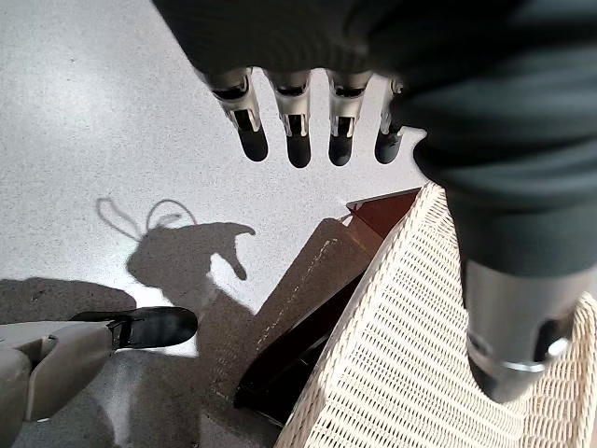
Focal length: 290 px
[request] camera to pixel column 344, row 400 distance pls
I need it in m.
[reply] 0.286
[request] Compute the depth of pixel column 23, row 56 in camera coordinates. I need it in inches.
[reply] 19.2
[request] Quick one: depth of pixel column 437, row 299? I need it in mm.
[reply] 351
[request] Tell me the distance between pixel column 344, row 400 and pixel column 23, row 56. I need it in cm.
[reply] 72.6
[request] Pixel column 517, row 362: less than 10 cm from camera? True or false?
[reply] true
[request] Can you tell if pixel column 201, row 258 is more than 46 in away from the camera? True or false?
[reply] false
